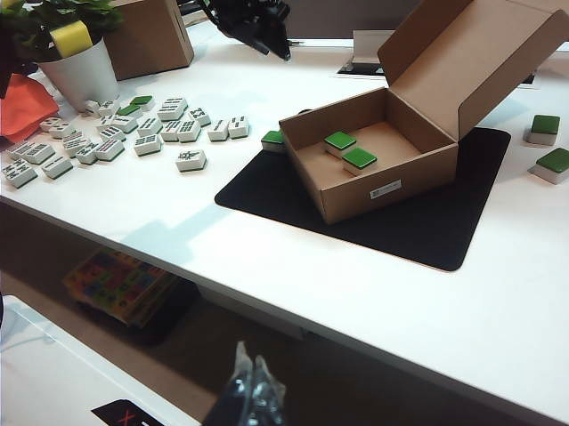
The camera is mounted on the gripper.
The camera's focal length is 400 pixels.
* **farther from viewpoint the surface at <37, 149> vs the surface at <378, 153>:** the surface at <37, 149>
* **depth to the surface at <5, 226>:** 2.096 m
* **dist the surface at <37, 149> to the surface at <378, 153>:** 0.671 m
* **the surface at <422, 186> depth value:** 0.532 m
